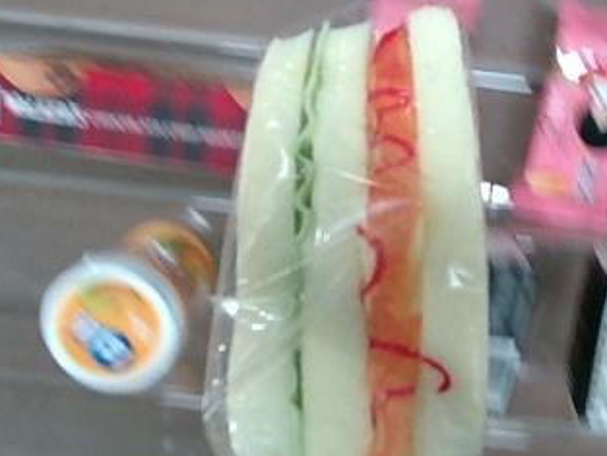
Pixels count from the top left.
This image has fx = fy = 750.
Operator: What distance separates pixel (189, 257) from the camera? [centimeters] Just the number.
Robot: 38.1
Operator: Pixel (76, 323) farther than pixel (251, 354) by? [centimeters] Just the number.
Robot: 18.8
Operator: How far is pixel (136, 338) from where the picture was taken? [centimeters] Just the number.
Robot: 33.1
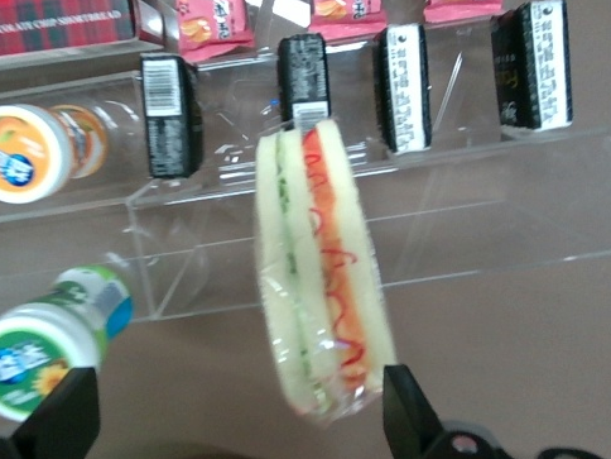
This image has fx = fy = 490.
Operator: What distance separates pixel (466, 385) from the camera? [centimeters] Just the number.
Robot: 49.7
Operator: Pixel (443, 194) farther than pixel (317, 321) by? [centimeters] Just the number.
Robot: 23.1
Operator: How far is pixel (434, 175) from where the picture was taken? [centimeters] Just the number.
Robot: 44.5
